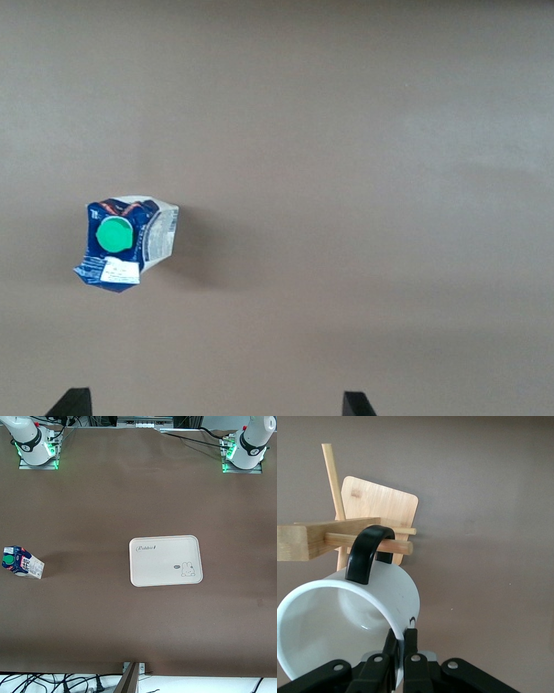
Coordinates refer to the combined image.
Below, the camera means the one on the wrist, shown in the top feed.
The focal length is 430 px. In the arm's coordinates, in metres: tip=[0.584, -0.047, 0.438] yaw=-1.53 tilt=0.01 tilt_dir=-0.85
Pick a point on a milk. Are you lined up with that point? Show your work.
Milk: at (124, 246)
Spot straight below the gripper: (236, 255)
Error right in the image ≈ -0.102 m
Error up in the image ≈ 0.035 m
Image right, in the arm's axes = (cos(yaw), sin(yaw)) = (cos(-1.53), sin(-1.53)) = (0.041, -0.999)
Image up, in the arm's axes = (-sin(yaw), cos(yaw)) = (0.999, 0.041)
Move = error right * image right + error up * image up = -0.102 * (0.041, -0.999) + 0.035 * (0.999, 0.041) = (0.031, 0.103) m
Goal = tip + move = (0.584, -0.047) + (0.031, 0.103) = (0.615, 0.056) m
Length of the move = sqrt(0.031^2 + 0.103^2) = 0.108 m
Lined up (within 0.02 m)? 0.108 >= 0.02, so no
